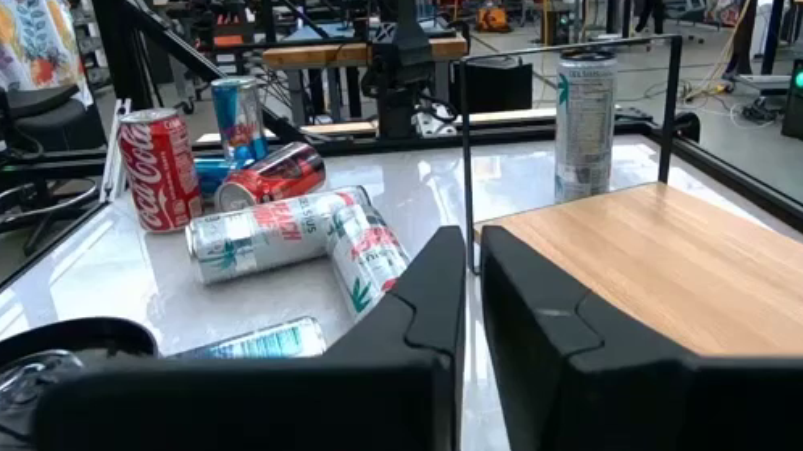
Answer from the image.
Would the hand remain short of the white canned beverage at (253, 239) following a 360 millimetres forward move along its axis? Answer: no
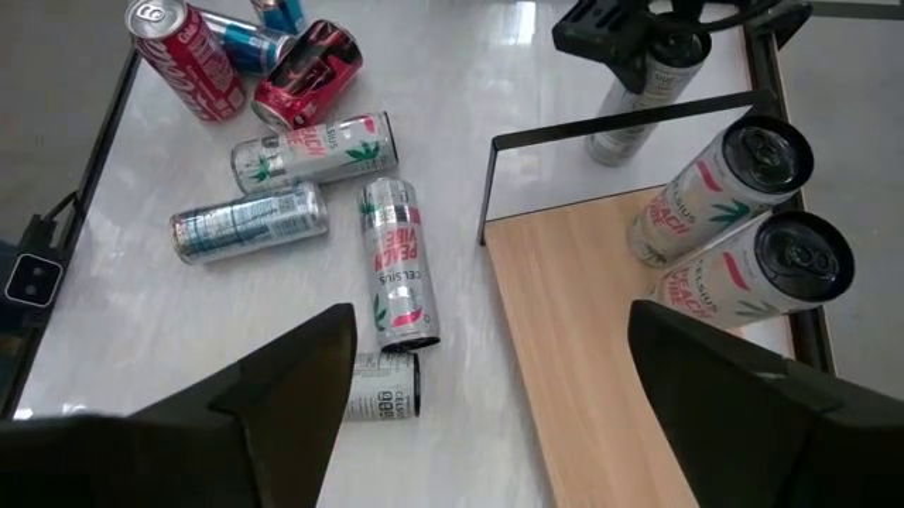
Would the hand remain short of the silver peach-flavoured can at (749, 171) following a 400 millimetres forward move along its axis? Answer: no
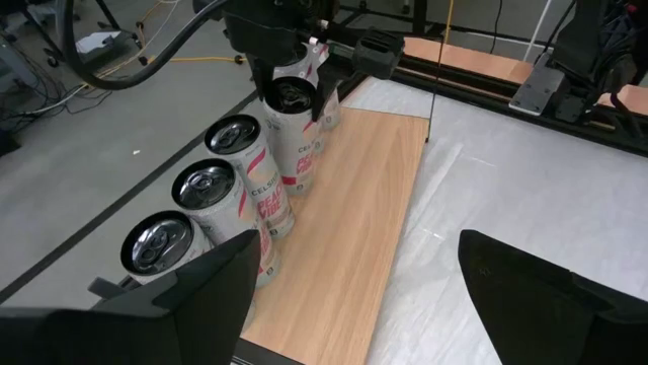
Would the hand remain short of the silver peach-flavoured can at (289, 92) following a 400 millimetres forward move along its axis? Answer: no
